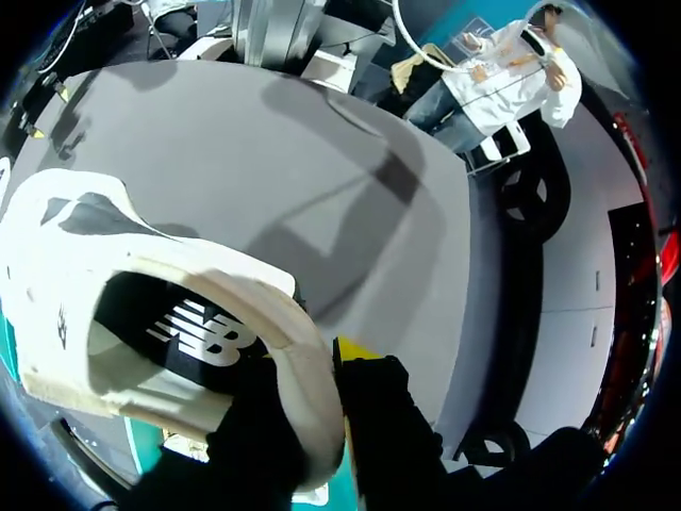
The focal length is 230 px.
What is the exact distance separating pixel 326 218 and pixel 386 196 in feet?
0.498

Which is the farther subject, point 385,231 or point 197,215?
point 385,231

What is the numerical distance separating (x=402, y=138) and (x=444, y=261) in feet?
1.088

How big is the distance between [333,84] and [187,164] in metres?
0.743

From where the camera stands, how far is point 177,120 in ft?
1.094

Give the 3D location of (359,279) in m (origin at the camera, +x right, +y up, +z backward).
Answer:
(0.051, -0.047, -0.412)

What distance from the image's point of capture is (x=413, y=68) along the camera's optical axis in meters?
1.243

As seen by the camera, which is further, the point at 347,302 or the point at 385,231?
the point at 385,231

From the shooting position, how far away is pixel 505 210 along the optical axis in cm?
183.7

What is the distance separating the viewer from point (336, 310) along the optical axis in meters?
0.388

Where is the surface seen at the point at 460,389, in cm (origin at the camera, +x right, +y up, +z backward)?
(107.1, -112.4, -139.3)

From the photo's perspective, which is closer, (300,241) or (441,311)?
(300,241)

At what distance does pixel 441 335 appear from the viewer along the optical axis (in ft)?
1.513

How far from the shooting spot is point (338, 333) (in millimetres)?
383

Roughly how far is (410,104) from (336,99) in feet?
3.711

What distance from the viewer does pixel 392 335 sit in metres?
0.418

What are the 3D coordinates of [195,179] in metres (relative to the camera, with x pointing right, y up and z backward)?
(-0.245, 0.134, -0.338)

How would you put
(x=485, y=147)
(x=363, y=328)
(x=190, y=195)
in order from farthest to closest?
(x=485, y=147), (x=363, y=328), (x=190, y=195)

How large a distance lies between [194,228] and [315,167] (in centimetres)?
25.2

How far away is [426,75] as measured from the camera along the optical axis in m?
1.269

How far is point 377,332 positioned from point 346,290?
0.106m

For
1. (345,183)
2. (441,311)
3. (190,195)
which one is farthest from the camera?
(441,311)

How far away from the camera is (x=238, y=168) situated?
1.208 feet
